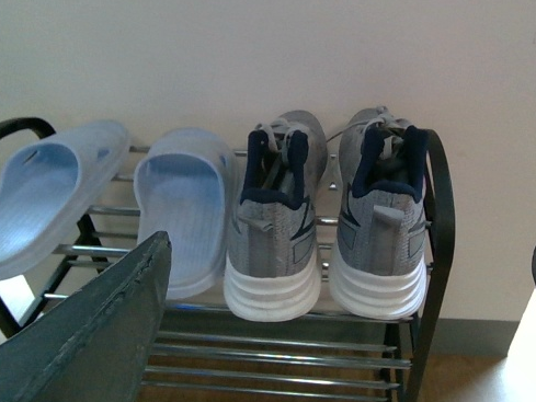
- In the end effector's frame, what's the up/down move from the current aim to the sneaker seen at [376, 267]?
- Down 177 mm.
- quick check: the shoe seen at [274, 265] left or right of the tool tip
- Left.
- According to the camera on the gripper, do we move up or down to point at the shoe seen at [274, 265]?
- Down.
